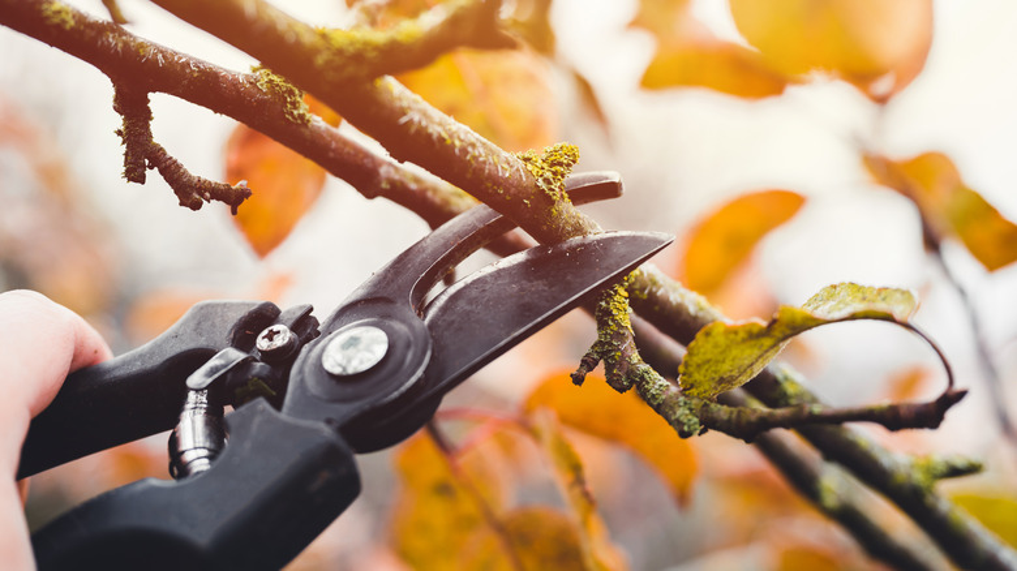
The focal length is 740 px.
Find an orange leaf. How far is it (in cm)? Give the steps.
Location: (619, 425)
Endpoints: (544, 381), (695, 469)
Size in the image = sqrt((695 - 544)^2 + (469 - 381)^2) = 175 px
Actual size ≈ 5.8 cm
Depth = focal length * actual size / size in the image = 740 * 5.8 / 175 = 24.5 cm
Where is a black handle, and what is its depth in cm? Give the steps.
Location: (138, 385)
Endpoints: (18, 466), (271, 304)
Size in the image = sqrt((271 - 18)^2 + (466 - 304)^2) = 300 px
Actual size ≈ 7.1 cm
Depth = focal length * actual size / size in the image = 740 * 7.1 / 300 = 17.5 cm
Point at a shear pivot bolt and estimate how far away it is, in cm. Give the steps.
Location: (355, 351)
Endpoints: (322, 365), (387, 336)
Size in the image = sqrt((387 - 322)^2 + (365 - 336)^2) = 71 px
Actual size ≈ 1.5 cm
Depth = focal length * actual size / size in the image = 740 * 1.5 / 71 = 15.6 cm
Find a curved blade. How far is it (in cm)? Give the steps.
Location: (523, 300)
Endpoints: (427, 370), (666, 235)
Size in the image = sqrt((666 - 427)^2 + (370 - 235)^2) = 274 px
Actual size ≈ 5.7 cm
Depth = focal length * actual size / size in the image = 740 * 5.7 / 274 = 15.4 cm
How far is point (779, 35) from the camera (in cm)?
19.3
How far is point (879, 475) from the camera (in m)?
0.209
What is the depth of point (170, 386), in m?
0.177
